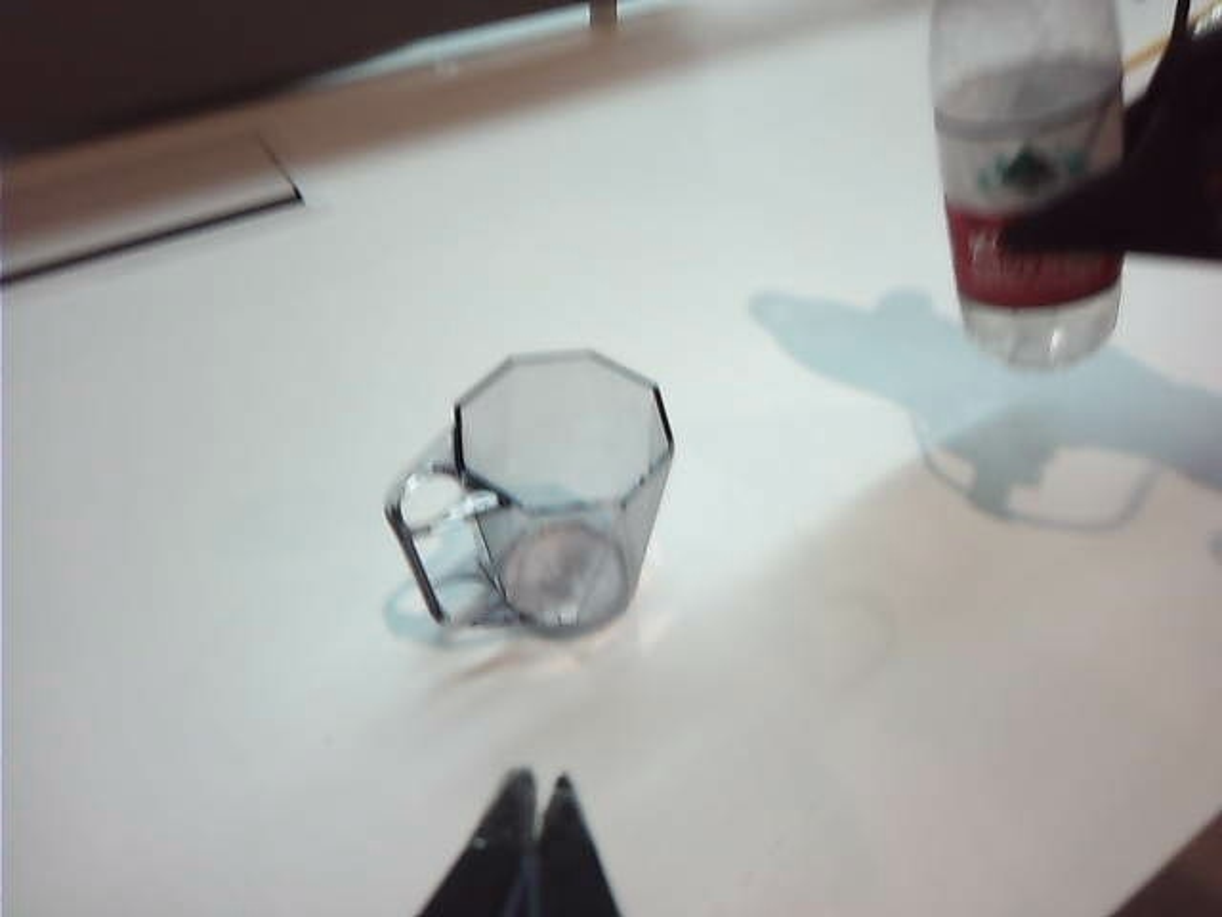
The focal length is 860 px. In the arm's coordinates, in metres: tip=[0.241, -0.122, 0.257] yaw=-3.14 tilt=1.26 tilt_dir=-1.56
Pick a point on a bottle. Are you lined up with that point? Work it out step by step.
Bottle: at (1028, 193)
Going straight down, the gripper lands: below the picture
Offset right in the picture ≈ 0.157 m
Offset up in the picture ≈ 0.266 m
Picture right, in the arm's axes = (cos(yaw), sin(yaw)) = (cos(-3.14), sin(-3.14)) = (-1.000, -0.002)
Picture up, in the arm's axes = (-sin(yaw), cos(yaw)) = (0.002, -1.000)
Move = offset right × picture right + offset up × picture up = 0.157 × (-1.000, -0.002) + 0.266 × (0.002, -1.000) = (-0.156, -0.266) m
New position = tip + move = (0.241, -0.122) + (-0.156, -0.266) = (0.085, -0.388) m
Length of the move = √((-0.156)² + (-0.266)²) = 0.308 m
Lined up (within 0.02 m)? 0.308 ≥ 0.02, so no
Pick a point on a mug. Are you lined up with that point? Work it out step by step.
Mug: at (560, 490)
Going straight down, the gripper lands: below the picture
Offset right in the picture ≈ -0.023 m
Offset up in the picture ≈ 0.220 m
Picture right, in the arm's axes = (cos(yaw), sin(yaw)) = (cos(-3.14), sin(-3.14)) = (-1.000, -0.002)
Picture up, in the arm's axes = (-sin(yaw), cos(yaw)) = (0.002, -1.000)
Move = offset right × picture right + offset up × picture up = -0.023 × (-1.000, -0.002) + 0.220 × (0.002, -1.000) = (0.023, -0.220) m
New position = tip + move = (0.241, -0.122) + (0.023, -0.220) = (0.264, -0.342) m
Length of the move = √(0.023² + (-0.220)²) = 0.221 m
Lined up (within 0.02 m)? 0.221 ≥ 0.02, so no
